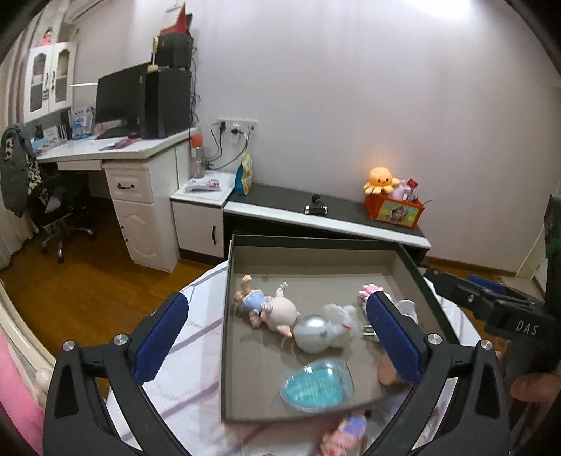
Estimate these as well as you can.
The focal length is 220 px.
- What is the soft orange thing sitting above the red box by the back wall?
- A plush toy
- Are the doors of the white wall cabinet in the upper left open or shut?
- The wall cabinet doors are shut.
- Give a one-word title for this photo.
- Bedroom
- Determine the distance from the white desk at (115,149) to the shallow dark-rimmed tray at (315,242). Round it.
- Approx. 101cm
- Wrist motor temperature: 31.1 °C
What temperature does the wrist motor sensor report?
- 31.1 °C
